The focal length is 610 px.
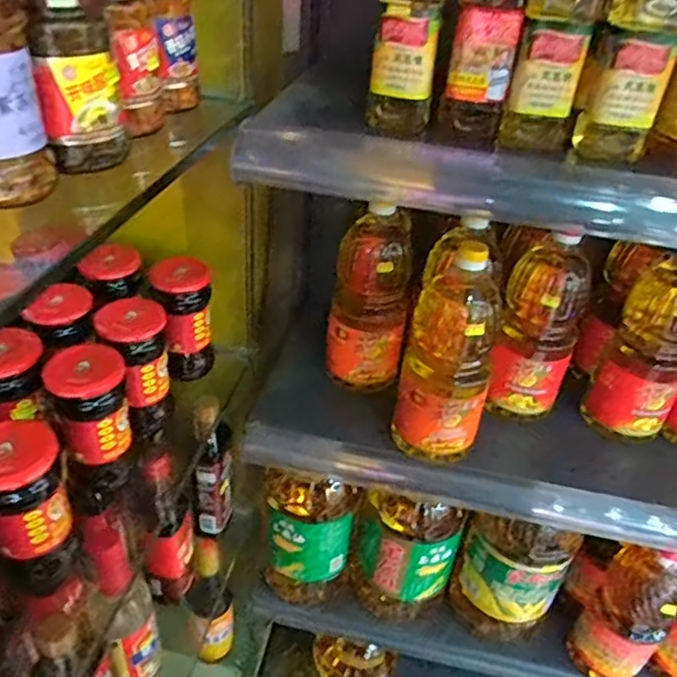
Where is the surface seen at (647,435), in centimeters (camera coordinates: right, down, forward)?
(40.2, 12.7, 80.0)

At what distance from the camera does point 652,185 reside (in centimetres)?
50.8

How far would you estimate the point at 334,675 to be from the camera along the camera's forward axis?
1089 mm

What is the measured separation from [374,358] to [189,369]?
0.819 feet

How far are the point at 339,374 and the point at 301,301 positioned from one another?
0.23m

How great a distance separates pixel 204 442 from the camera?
79.8 cm

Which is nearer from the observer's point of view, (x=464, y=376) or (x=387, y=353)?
(x=464, y=376)

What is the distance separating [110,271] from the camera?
2.227 ft

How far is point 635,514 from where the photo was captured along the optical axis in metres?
0.72

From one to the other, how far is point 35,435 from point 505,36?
0.53m

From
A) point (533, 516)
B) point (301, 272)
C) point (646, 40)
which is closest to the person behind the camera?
point (646, 40)

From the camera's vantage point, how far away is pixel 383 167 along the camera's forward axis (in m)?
0.60

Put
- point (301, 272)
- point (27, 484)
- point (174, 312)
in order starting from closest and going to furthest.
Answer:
point (27, 484) < point (174, 312) < point (301, 272)

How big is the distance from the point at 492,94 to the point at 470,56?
41 millimetres

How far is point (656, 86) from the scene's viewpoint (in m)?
0.53

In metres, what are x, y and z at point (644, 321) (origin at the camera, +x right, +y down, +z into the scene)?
(0.402, -0.023, 0.806)

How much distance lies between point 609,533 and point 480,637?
1.170ft

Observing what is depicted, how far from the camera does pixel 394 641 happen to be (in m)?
1.01

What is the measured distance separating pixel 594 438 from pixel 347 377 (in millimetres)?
343

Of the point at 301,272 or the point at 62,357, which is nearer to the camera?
the point at 62,357

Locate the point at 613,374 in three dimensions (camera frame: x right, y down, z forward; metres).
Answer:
(0.342, 0.044, 0.762)

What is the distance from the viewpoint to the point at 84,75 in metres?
0.39
